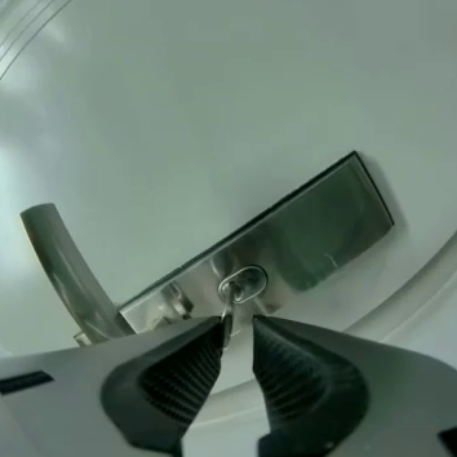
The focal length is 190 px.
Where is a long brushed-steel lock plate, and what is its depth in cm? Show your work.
Location: (325, 223)
Edge pixels: (237, 231), (285, 302)
Size in pixels = √((285 - 237)² + (302 - 231)²) = 86 px
Real size ≈ 7.0 cm
Distance = focal length · real size / size in pixels = 190 · 7.0 / 86 = 15.5 cm
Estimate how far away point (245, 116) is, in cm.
14.8
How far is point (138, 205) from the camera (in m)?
0.158
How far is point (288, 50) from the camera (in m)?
0.139
